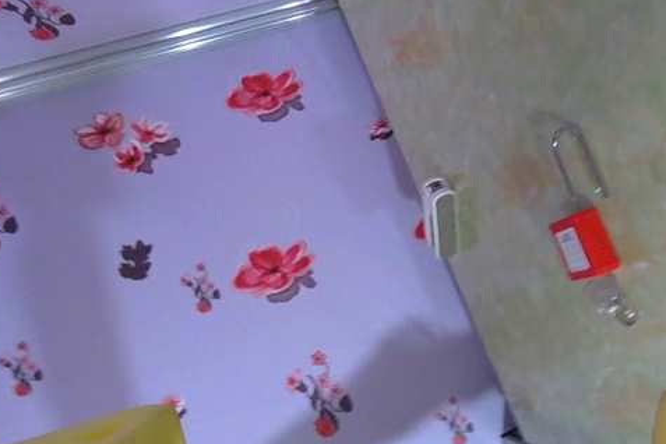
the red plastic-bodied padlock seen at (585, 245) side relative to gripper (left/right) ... Right.
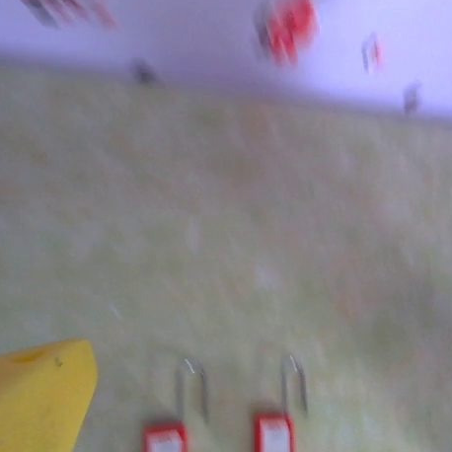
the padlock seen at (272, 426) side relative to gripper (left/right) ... Left.
